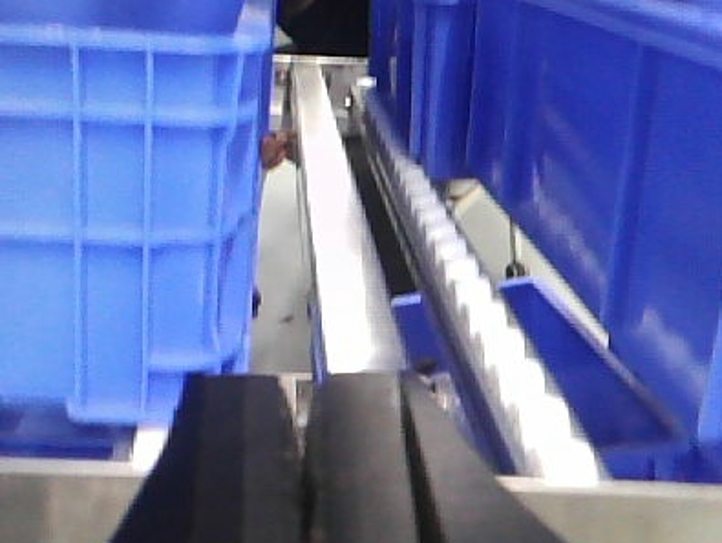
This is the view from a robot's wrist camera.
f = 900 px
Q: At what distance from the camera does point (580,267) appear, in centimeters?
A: ~51.9 cm.
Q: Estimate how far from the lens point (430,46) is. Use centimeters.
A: ~74.3 cm.
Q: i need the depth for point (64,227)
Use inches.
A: ~13.3 in.
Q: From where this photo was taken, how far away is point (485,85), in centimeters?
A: ~68.6 cm.
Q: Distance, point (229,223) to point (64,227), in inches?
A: ~2.5 in.
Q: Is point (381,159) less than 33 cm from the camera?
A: No.
